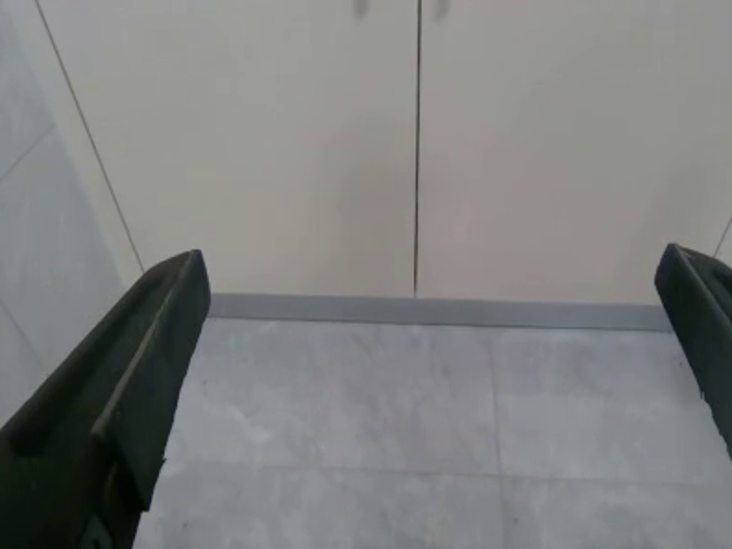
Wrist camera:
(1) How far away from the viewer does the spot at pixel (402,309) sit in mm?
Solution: 1053
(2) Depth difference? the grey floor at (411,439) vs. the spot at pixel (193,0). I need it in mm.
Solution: 226
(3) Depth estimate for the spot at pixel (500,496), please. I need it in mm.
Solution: 811
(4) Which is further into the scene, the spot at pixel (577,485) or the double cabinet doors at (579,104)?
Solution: spot at pixel (577,485)
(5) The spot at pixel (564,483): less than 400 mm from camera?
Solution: no
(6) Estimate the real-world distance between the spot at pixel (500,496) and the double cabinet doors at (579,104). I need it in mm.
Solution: 523
